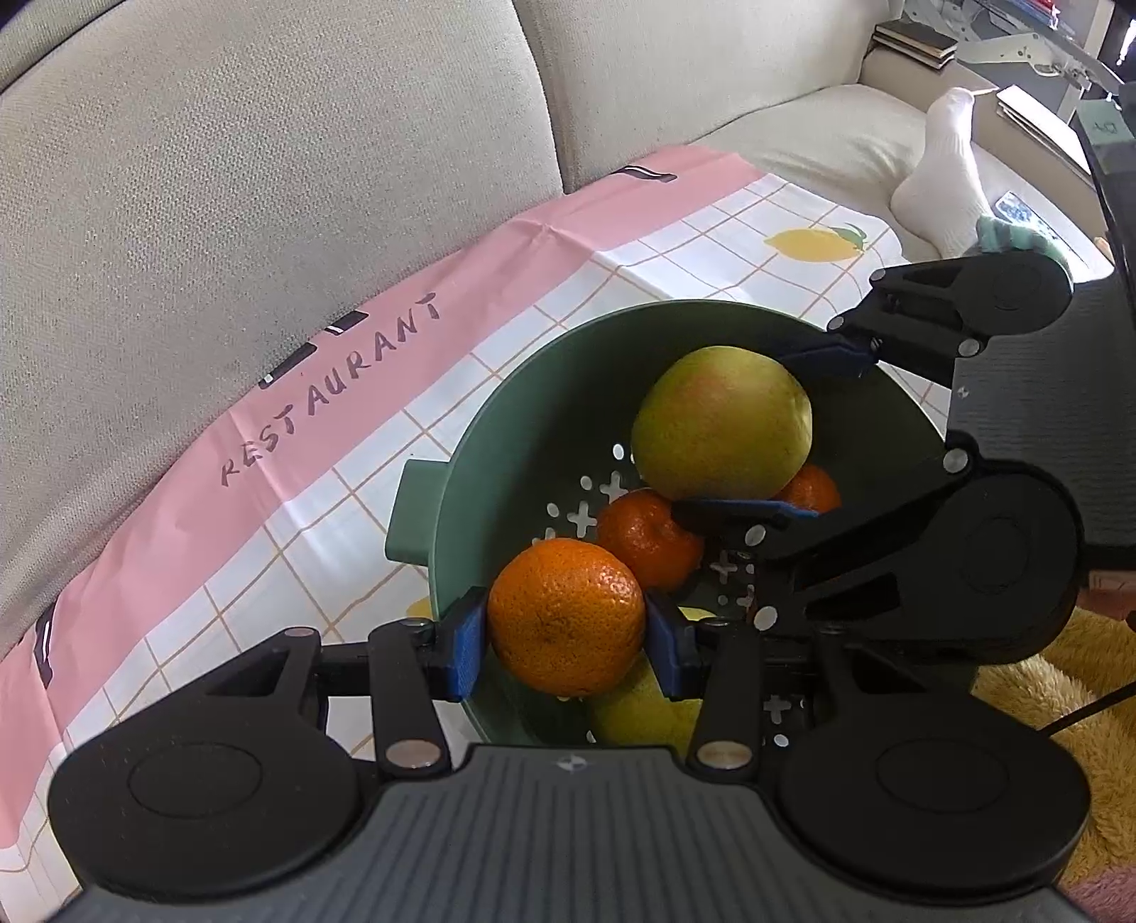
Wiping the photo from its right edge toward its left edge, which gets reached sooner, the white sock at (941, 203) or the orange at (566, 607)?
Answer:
The white sock.
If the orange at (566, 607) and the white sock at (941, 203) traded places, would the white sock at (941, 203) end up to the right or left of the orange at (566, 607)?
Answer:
Left.
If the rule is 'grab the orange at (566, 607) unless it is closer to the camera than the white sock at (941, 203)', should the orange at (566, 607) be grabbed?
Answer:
No.
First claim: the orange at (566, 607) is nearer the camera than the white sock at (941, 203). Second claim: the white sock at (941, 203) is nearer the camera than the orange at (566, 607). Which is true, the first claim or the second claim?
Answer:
The first claim.
